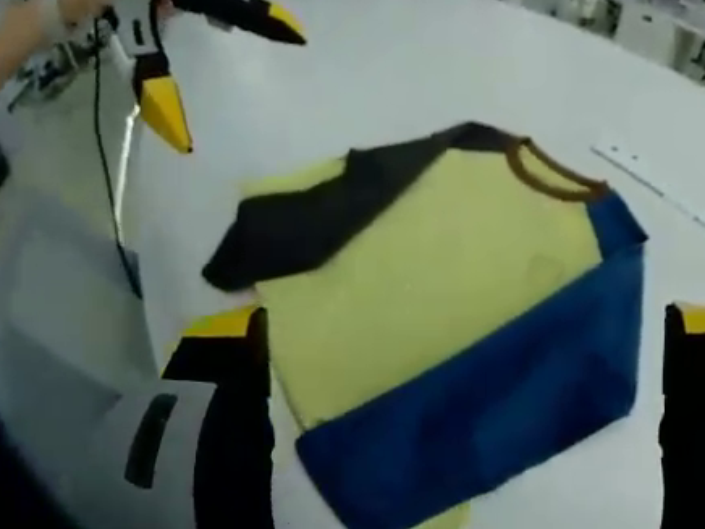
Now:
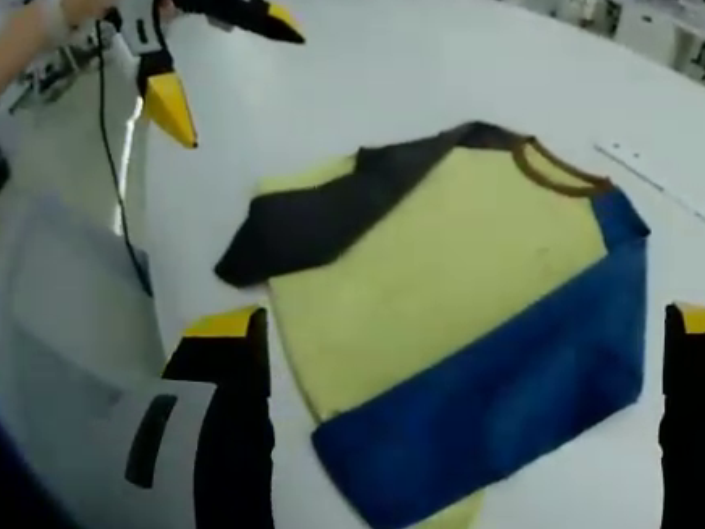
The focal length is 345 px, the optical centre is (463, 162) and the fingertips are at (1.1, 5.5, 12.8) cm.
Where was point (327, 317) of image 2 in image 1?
[315, 324]
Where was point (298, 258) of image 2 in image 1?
[285, 262]
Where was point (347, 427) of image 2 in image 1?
[332, 435]
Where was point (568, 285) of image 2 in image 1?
[561, 293]
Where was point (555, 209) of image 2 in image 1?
[549, 214]
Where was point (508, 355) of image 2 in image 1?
[498, 364]
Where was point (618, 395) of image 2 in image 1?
[610, 407]
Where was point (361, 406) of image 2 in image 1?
[345, 415]
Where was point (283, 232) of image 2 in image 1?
[270, 236]
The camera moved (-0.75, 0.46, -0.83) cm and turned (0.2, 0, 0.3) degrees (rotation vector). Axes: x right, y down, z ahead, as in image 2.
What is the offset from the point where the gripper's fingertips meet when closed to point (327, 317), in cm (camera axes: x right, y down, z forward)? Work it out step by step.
Same point in image 1: (315, 324)
Lens distortion: too large to triangulate
Estimated depth ≈ 23.5 cm
Right of the camera ≈ -10.7 cm
Down from the camera ≈ 12.1 cm
From the fingertips = (right, down, depth) − fingertips = (-10.7, 12.1, 23.5) − (1.1, 5.5, 12.8) = (-11.8, 6.6, 10.7) cm
Between the fingers? no
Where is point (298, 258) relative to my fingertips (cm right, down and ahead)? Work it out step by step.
Same point in image 1: (285, 262)
Lens distortion: too large to triangulate
Estimated depth ≈ 27.1 cm
Right of the camera ≈ -14.6 cm
Down from the camera ≈ 8.4 cm
From the fingertips = (right, down, depth) − fingertips = (-14.6, 8.4, 27.1) − (1.1, 5.5, 12.8) = (-15.7, 2.9, 14.3) cm
Between the fingers? no
